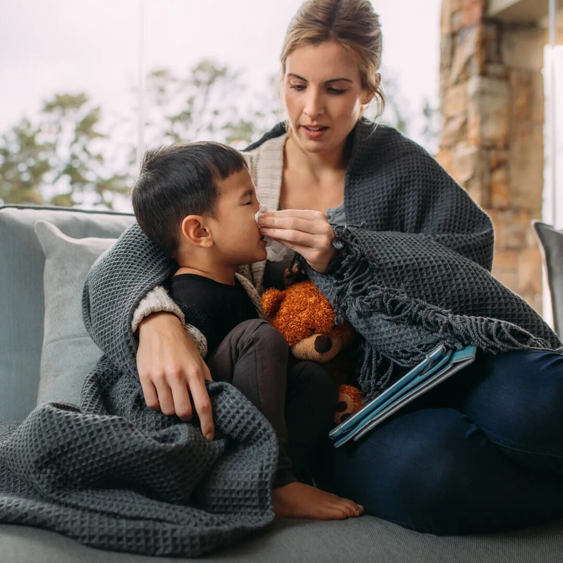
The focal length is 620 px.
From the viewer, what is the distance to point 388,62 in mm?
3557

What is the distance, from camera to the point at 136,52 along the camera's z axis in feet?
9.73

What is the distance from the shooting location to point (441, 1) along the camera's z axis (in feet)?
12.1

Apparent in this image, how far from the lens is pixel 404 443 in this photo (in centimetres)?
98

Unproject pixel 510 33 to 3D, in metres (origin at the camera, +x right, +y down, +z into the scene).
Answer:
(1.31, -1.42, 3.52)

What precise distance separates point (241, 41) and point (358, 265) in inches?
95.0

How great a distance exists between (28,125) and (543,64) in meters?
2.85

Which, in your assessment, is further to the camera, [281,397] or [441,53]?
[441,53]

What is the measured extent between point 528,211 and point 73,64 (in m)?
2.55

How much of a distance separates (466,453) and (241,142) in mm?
2482

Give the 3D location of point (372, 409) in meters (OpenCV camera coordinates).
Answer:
(0.15, 0.21, 1.02)

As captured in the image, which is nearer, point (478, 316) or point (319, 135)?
point (478, 316)

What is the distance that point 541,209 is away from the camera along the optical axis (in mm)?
3543

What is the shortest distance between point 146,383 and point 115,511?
0.67ft

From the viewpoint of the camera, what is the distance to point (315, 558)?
2.73 feet

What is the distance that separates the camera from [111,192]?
301 centimetres

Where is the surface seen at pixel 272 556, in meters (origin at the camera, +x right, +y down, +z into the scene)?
(-0.01, 0.37, 0.83)

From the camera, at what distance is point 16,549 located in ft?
2.55

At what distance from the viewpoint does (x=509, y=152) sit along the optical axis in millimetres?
3490

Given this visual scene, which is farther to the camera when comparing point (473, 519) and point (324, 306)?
point (324, 306)

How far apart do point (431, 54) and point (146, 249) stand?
10.1 feet

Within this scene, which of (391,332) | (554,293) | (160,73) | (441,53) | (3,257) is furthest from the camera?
(441,53)

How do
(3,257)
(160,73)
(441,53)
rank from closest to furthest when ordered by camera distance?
(3,257) < (160,73) < (441,53)
